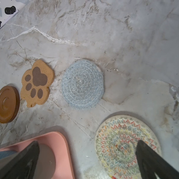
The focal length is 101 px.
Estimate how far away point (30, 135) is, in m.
0.267
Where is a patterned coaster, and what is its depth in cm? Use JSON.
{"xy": [117, 136], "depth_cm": 18.0}
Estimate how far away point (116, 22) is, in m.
0.215
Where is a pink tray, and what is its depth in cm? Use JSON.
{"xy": [55, 138], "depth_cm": 22.9}
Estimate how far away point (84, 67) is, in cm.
22.7
